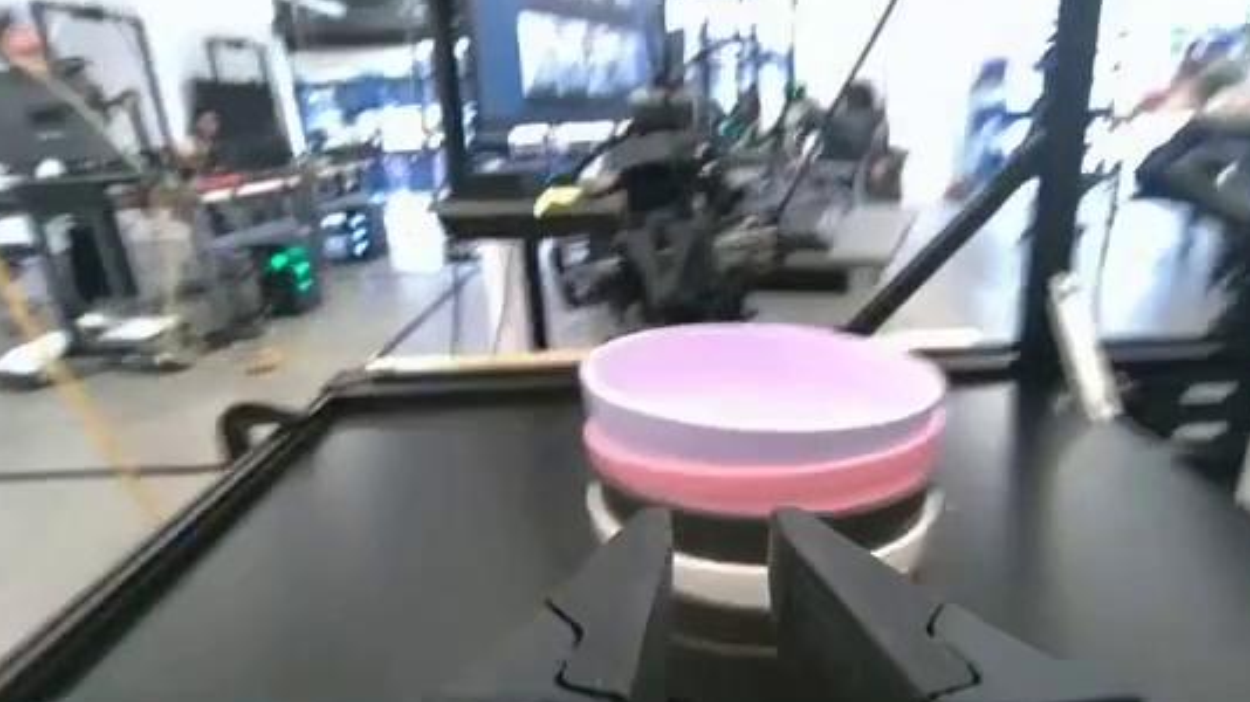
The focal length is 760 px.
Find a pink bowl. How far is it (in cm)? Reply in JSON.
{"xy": [846, 485], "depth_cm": 27.1}
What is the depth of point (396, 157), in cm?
581.6
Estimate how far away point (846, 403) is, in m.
0.348
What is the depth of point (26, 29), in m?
4.247
